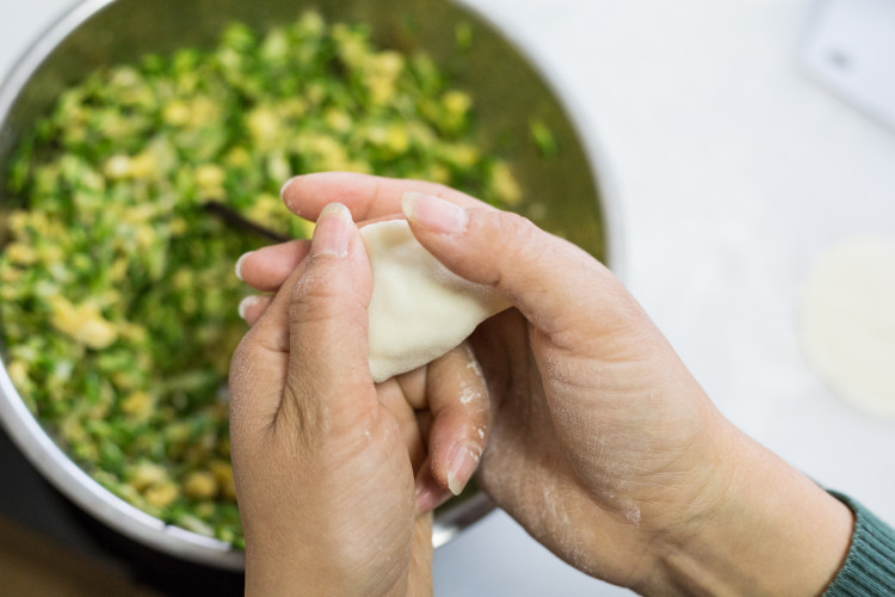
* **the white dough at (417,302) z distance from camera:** 302 mm.
